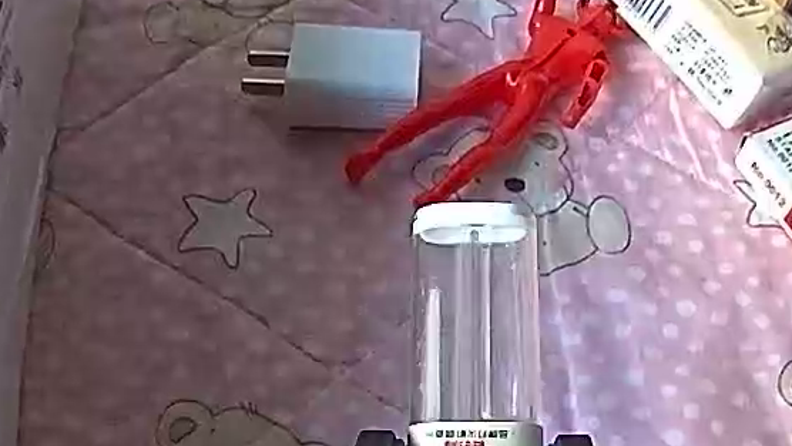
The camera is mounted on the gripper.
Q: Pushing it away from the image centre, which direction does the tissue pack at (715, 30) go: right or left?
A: right
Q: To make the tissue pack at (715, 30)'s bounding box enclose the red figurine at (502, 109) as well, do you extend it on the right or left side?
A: left
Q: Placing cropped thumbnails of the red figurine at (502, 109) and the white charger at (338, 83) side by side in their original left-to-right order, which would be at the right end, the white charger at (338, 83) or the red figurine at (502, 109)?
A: the red figurine
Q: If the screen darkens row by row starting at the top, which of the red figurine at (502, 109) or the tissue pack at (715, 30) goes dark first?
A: the tissue pack
